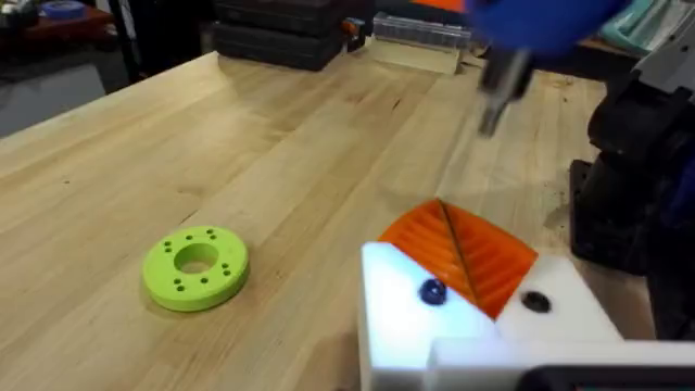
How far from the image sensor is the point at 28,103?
129.6cm

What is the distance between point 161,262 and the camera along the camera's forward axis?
0.346 metres

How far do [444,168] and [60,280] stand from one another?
44.1 cm

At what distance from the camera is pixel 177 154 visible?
517 mm

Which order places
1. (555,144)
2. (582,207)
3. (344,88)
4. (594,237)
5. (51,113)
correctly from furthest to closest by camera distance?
(51,113) → (344,88) → (555,144) → (582,207) → (594,237)

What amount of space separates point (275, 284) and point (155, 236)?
13.8 cm

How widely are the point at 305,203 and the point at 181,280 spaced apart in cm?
16.5

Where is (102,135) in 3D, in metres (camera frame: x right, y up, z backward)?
(-0.334, 0.089, -0.546)

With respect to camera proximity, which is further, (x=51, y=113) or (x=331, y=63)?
(x=51, y=113)

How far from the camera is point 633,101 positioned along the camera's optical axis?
0.371m

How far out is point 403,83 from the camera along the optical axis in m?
0.765

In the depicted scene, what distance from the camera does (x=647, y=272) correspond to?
397 millimetres

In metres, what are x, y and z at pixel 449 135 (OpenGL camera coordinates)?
(0.160, 0.099, -0.607)

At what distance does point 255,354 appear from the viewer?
0.305 m

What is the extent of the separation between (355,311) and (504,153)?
359 millimetres

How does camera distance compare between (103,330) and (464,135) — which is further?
(464,135)

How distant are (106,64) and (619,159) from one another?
9.736ft

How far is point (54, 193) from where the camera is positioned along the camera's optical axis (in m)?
0.441

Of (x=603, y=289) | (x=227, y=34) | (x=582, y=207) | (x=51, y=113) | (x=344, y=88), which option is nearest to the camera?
(x=603, y=289)

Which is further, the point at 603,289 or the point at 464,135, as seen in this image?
the point at 464,135

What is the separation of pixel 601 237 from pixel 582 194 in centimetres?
6.1

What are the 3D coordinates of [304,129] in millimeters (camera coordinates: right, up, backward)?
(-60, 104, -592)

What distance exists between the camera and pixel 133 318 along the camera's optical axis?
12.69 inches
